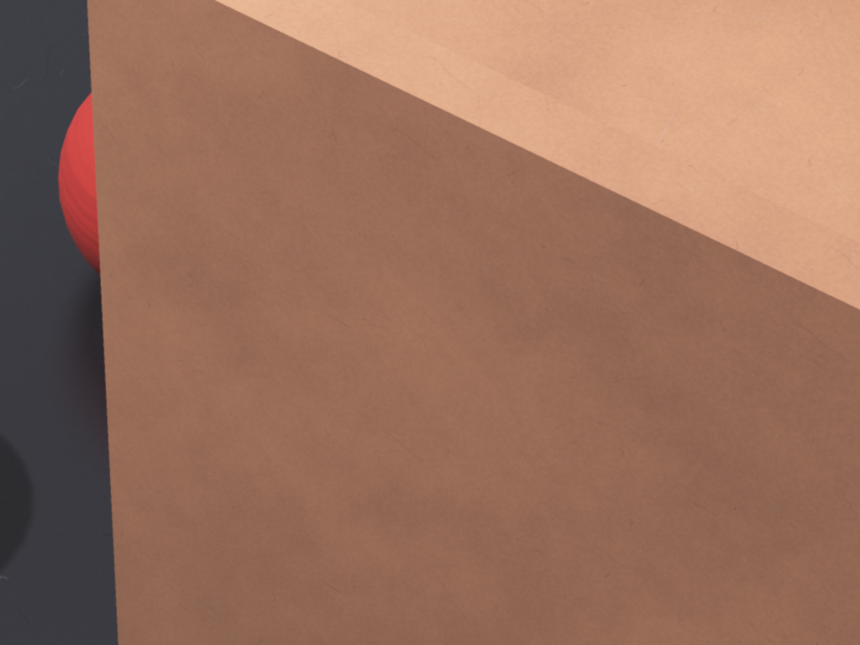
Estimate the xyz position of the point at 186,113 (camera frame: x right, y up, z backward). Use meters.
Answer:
(-0.044, 0.038, -0.600)

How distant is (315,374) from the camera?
627 mm

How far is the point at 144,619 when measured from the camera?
2.360ft

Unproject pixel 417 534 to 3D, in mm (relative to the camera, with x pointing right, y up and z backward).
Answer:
(-2, -41, -640)

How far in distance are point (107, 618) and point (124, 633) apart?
0.542ft

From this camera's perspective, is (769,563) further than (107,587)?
No

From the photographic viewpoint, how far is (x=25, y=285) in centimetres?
97.4

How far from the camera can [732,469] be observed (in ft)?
1.88

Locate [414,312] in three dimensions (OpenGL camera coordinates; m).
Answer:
(-0.003, 0.002, -0.598)

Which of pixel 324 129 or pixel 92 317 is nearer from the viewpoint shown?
pixel 324 129

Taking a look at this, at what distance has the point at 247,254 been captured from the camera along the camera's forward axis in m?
0.61

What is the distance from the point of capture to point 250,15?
0.57 metres

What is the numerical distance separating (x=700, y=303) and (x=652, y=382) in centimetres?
2.5

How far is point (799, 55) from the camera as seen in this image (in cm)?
57.2

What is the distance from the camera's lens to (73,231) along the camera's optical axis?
945 millimetres

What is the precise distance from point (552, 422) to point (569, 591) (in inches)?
1.71

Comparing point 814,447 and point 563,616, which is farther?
point 563,616

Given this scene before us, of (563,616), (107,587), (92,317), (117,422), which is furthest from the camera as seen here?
(92,317)

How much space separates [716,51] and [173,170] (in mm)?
106

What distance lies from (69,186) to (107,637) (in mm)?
133

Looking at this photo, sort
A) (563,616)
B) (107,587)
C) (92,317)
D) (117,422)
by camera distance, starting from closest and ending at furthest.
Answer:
(563,616), (117,422), (107,587), (92,317)

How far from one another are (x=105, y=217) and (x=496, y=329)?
9.0 centimetres

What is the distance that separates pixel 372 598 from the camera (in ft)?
2.17
